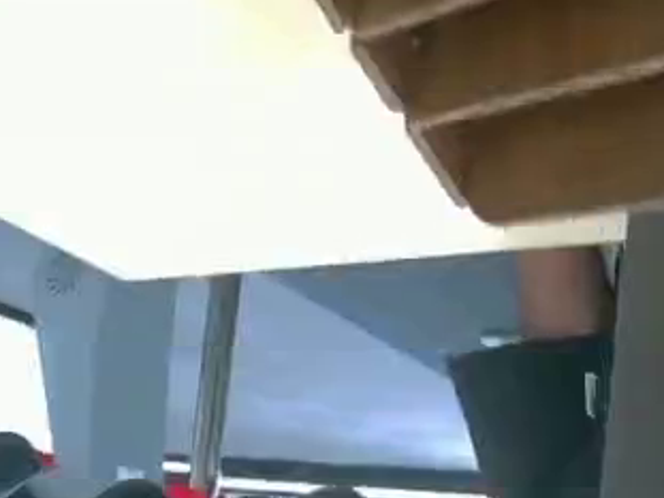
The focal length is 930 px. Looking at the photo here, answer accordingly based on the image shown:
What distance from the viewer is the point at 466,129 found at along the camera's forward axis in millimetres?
241

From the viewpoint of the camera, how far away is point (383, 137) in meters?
0.495

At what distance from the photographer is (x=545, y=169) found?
0.232 meters

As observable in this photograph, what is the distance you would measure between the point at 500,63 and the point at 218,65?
0.791ft

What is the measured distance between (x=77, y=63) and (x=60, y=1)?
51 millimetres

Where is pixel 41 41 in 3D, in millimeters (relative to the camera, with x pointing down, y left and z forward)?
(-98, 136, 420)

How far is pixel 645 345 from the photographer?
30.2 cm

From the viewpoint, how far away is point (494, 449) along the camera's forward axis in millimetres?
779

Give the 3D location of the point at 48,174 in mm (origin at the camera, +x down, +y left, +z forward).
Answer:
(-48, 180, 569)

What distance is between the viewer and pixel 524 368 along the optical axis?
0.773 meters

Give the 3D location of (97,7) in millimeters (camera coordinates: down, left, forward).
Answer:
(-105, 102, 394)

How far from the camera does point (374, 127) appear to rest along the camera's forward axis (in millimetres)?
482

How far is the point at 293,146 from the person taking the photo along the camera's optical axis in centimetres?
50.9

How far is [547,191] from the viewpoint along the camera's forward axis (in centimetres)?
23.0
